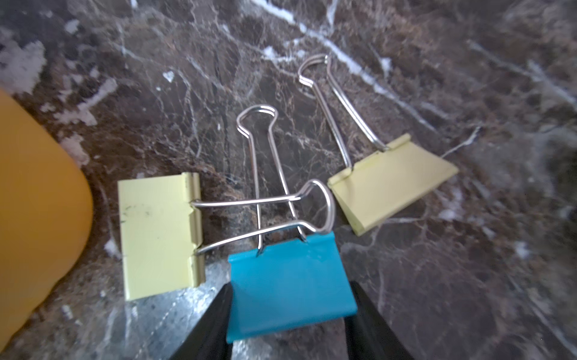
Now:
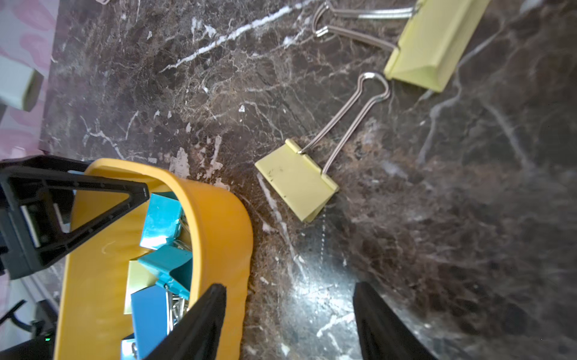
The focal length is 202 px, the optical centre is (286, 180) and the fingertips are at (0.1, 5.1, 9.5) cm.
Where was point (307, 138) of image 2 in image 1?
[225, 179]
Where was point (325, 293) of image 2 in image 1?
out of view
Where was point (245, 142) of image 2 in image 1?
[147, 120]
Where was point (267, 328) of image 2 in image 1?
out of view
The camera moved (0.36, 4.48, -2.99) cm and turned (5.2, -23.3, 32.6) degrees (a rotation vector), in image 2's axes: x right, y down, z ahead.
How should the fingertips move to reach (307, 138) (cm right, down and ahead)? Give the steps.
Match in image 1: (225, 179)
Lens distortion: small
Corrected for the turn = (225, 179) rotated by (-5.2, 23.3, -32.6) degrees = (319, 206)
Disparity in y = 206 - 138 = 68 px
Pixels from centre = 206 - 180 = 26 px
Depth = (focal length * move down - pixels from centre * move ahead) / disparity = (202 * 4.48 - 26 * (-2.99)) / 68 = (904.96 - (-77.74)) / 68 = 982.7 / 68 = 14.5 cm
Right of the camera: about 1.5 cm
Down from the camera: about -2.8 cm
Offset = (right, down, depth) - fingertips = (1.5, -2.8, 14.5) - (0.1, 5.1, 9.5) = (1.4, -7.9, 5.0) cm
Would the fingertips close on that exact spot? no
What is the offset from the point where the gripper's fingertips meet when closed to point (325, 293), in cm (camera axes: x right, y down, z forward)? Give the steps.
Match in image 1: out of view, so can't triangulate
Depth: about 13.9 cm
Right of the camera: about 2.7 cm
Down from the camera: about 7.2 cm
Offset = (right, down, depth) - fingertips = (2.7, 7.2, 13.9) - (0.1, 5.1, 9.5) = (2.6, 2.1, 4.4) cm
Would the fingertips close on that exact spot? no
